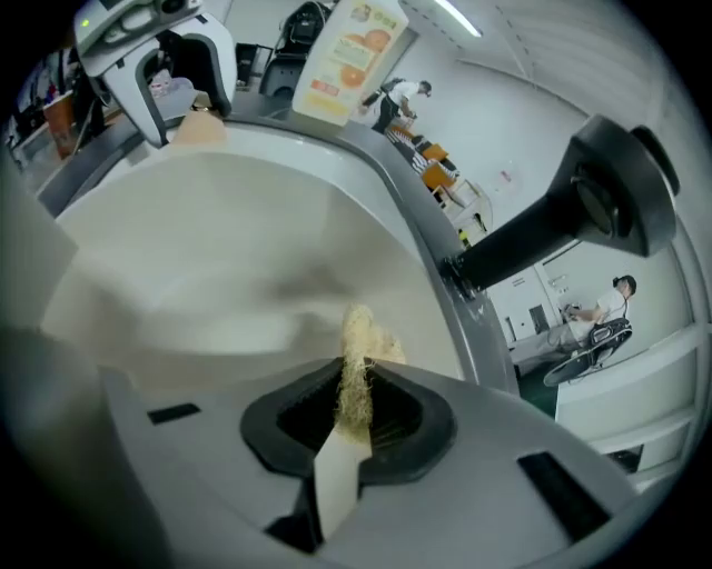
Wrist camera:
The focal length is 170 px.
point (308,268) minus point (464,280) depth: 3.5 centimeters
the pan seen at (213,246) z-depth: 13.0 centimeters
camera range to point (258,308): 14.8 centimeters
depth to point (203,236): 12.0 centimeters
point (350,219) to point (308,268) straight line: 6.9 centimeters
